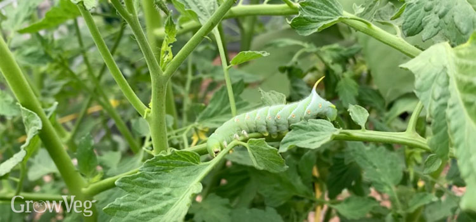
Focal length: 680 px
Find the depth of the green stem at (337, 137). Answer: roughly 37.2 centimetres
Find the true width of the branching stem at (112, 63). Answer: roughly 0.5 centimetres
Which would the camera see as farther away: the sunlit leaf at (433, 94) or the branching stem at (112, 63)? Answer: the branching stem
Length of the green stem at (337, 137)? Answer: roughly 19.0 centimetres
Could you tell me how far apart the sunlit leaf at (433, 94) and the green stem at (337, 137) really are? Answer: roughly 6.8 centimetres
